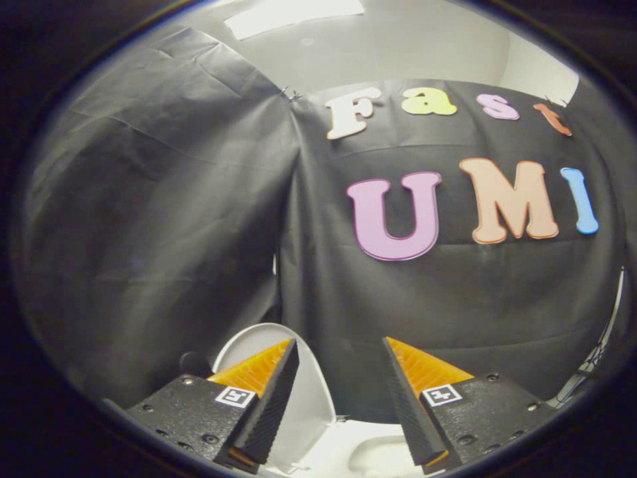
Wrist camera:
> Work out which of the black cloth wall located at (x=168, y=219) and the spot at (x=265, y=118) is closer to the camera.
black cloth wall located at (x=168, y=219)
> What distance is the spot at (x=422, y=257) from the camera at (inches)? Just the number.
22.4
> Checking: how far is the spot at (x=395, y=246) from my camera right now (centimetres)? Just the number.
61.8
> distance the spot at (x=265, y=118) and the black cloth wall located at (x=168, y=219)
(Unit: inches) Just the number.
29.3
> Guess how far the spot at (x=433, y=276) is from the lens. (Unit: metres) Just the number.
0.539
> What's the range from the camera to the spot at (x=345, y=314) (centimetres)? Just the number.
63.4
